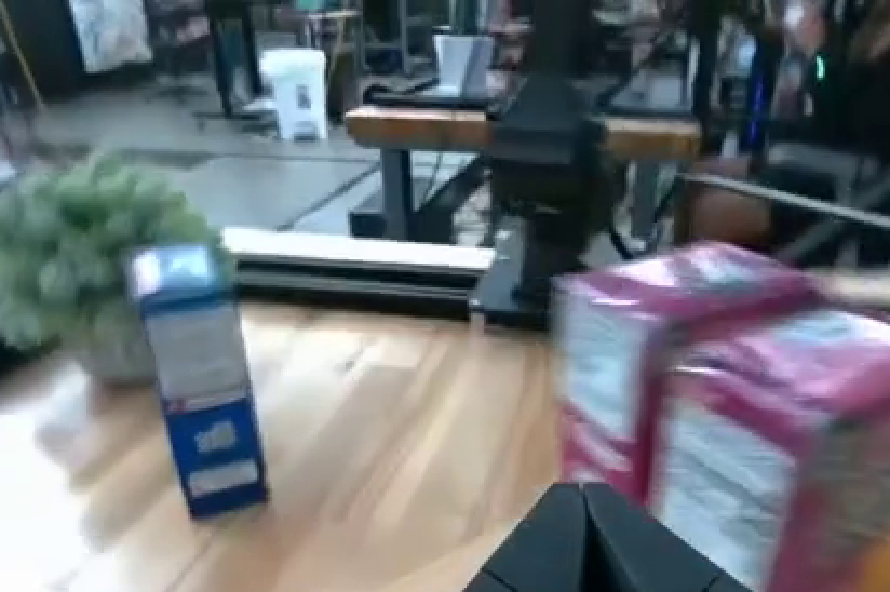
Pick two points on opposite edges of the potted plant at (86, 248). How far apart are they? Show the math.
Actual size: about 13.6 cm
Opposite edges: (18, 346), (142, 169)
Apparent size = sqrt((142 - 18)^2 + (346 - 169)^2) = 216 px
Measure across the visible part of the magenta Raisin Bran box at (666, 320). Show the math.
Actual size: about 8.8 cm
Opposite edges: (562, 440), (731, 246)
Apparent size = sqrt((731 - 562)^2 + (440 - 246)^2) = 257 px
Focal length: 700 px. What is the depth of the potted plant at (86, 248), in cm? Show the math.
Depth = focal length * actual size / apparent size = 700 * 13.6 / 216 = 44.1 cm
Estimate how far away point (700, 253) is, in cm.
23.7
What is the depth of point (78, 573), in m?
0.335
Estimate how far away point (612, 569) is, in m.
0.081
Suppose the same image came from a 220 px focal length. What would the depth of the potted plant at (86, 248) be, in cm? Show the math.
Depth = focal length * actual size / apparent size = 220 * 13.6 / 216 = 13.9 cm
